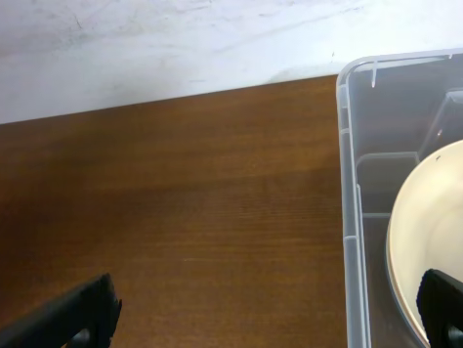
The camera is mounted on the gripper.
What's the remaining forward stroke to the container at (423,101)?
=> Roughly 214 mm.
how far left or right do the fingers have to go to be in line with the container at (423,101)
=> From here, 137 mm to the right.
